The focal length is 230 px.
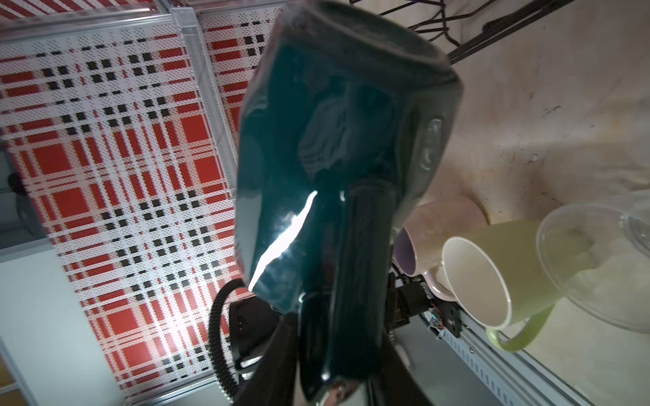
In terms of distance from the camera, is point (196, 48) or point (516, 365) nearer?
point (516, 365)

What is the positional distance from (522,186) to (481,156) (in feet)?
0.20

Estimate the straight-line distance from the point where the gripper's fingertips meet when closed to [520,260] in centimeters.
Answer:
18.5

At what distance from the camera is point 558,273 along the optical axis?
0.555 feet

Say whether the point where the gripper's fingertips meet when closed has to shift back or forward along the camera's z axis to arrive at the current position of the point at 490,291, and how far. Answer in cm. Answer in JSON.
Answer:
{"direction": "forward", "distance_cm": 14.6}

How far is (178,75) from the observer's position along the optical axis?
25.40 inches

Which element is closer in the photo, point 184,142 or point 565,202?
point 565,202

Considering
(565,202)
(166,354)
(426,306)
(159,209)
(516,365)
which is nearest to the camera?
(565,202)

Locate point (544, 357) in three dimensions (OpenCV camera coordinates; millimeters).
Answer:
(264, 183, 278)

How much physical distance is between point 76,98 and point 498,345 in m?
1.01

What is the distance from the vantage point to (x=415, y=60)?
6.0 centimetres

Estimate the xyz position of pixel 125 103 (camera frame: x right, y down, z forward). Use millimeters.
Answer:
(-567, -248, 633)

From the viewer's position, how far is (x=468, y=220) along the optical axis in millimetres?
310

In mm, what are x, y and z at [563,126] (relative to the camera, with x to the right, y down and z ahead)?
(211, -61, 204)

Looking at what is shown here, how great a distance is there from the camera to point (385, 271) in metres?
0.06

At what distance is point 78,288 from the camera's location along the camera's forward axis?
675 millimetres

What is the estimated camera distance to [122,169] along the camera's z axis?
2.146 ft

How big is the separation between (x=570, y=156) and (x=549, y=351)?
22.1 cm

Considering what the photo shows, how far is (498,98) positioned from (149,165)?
825mm

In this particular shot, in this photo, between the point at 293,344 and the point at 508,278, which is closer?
the point at 293,344

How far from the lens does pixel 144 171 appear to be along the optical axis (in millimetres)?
665

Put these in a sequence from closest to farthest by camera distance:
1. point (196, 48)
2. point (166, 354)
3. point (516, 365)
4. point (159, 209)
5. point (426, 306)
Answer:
point (516, 365), point (426, 306), point (196, 48), point (159, 209), point (166, 354)

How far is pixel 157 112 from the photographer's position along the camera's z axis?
65.0cm

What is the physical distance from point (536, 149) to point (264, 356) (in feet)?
0.97

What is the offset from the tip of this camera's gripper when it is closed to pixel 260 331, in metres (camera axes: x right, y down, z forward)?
(-0.066, 0.070, 0.127)

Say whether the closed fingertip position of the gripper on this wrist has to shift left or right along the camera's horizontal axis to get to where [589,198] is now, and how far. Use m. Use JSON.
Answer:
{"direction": "right", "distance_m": 0.229}

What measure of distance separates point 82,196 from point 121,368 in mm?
525
